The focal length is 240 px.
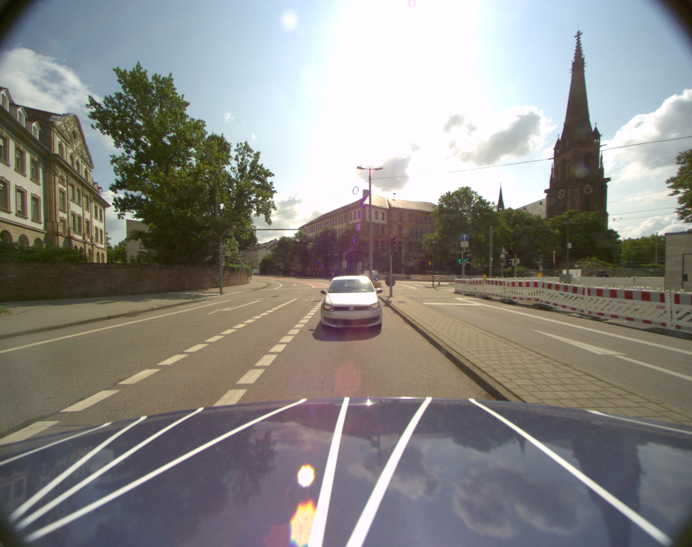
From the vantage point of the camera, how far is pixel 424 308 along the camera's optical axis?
9.65 meters

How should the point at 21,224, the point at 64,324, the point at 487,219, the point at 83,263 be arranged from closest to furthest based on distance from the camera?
the point at 64,324 < the point at 83,263 < the point at 21,224 < the point at 487,219

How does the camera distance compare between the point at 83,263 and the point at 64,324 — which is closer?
the point at 64,324

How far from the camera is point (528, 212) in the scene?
53583 millimetres

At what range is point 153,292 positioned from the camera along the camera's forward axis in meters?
19.0

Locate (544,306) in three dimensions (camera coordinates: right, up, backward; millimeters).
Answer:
(8088, -1258, -9988)

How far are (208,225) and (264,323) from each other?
53.1 feet

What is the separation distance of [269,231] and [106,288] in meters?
11.5

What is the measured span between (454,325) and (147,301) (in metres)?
17.4

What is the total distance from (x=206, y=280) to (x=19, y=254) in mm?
11246

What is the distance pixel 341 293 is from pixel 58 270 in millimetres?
18060

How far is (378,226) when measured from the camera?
223 feet

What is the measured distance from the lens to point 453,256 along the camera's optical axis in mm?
63191

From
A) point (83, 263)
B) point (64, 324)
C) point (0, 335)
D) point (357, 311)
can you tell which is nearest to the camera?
point (357, 311)

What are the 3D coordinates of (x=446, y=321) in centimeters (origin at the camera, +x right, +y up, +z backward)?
(295, -134, -722)

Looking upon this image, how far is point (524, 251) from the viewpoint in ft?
172

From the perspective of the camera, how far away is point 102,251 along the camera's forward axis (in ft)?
154

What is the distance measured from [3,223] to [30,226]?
500 cm

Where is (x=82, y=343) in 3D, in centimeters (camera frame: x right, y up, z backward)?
(-696, -177, -638)

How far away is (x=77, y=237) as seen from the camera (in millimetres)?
33283

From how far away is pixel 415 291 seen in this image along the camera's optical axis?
20.2 m

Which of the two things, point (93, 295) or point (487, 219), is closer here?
point (93, 295)

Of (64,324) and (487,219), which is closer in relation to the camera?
(64,324)
